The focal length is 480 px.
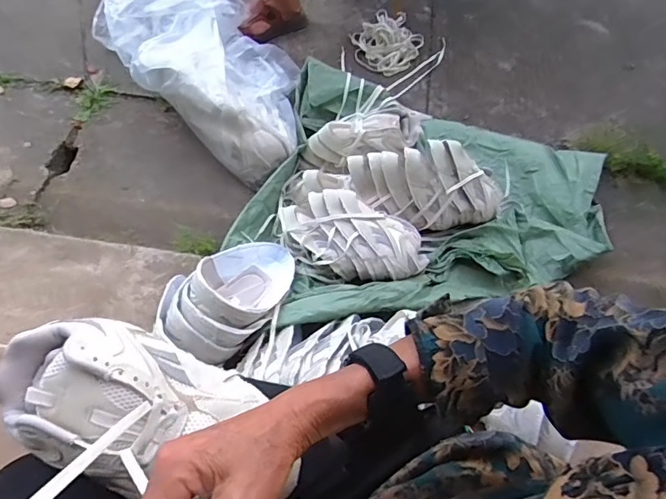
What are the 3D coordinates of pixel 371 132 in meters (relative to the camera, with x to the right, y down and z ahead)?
(0.075, -0.232, 0.940)

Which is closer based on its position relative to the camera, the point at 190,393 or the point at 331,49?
the point at 190,393

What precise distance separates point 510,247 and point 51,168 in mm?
988

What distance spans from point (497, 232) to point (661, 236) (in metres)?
0.27

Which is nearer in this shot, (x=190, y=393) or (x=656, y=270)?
(x=190, y=393)

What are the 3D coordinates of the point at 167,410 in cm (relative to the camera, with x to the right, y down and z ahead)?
(-13.1, 12.7, 37.3)

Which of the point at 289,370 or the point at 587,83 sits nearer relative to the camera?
the point at 289,370

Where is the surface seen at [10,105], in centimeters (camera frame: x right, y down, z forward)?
(-77.7, -34.8, 113.7)

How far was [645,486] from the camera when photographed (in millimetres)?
222

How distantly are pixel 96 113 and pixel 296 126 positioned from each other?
0.51 meters

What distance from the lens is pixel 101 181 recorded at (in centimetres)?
105.0

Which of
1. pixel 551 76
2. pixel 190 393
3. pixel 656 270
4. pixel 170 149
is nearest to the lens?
pixel 190 393

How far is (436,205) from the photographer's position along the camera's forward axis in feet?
2.91

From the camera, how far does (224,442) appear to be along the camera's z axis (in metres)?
0.26

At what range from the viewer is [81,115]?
1.13 meters

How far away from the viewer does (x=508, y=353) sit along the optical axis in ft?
1.04

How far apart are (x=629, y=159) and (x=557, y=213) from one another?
14.3 centimetres

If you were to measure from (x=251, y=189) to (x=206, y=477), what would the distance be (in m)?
0.81

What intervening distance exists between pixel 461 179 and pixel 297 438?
0.68 meters

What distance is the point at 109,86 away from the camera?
1171 millimetres

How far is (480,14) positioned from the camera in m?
1.10

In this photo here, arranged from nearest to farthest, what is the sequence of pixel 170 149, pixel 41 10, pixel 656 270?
1. pixel 656 270
2. pixel 170 149
3. pixel 41 10

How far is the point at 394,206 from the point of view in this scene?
2.955 ft
